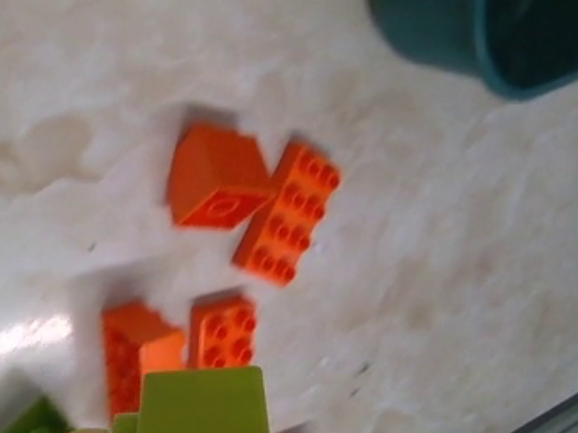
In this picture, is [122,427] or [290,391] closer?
[122,427]

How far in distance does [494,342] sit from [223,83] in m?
0.337

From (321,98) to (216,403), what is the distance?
9.45 inches

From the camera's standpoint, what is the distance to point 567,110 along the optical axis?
48.6 centimetres

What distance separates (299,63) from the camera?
300 mm

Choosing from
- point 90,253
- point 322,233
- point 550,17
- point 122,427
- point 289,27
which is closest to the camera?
point 122,427

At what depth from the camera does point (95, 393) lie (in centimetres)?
27.2

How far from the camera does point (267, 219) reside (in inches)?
11.89

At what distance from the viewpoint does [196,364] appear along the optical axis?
0.298 metres

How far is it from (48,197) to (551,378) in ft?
1.708

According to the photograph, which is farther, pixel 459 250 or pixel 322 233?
pixel 459 250

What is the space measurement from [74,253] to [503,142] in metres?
0.295

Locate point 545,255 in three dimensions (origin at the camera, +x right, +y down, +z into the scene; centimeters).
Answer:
(19.1, 3.0, 53.2)

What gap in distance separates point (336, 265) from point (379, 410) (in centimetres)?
12.8

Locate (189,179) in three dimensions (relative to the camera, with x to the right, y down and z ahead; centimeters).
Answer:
(-3.9, -1.4, 25.8)

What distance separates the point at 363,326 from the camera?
1.293 feet

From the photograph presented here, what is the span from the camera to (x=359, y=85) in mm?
333

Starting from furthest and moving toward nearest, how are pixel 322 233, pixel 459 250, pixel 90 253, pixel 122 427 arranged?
pixel 459 250, pixel 322 233, pixel 90 253, pixel 122 427

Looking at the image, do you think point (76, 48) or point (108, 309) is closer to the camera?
point (76, 48)

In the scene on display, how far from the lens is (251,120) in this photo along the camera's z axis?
0.953 feet

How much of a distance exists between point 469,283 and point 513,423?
0.637 ft

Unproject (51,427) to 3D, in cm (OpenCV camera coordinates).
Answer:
(-9.2, 8.2, 24.6)

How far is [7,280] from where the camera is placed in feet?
0.755
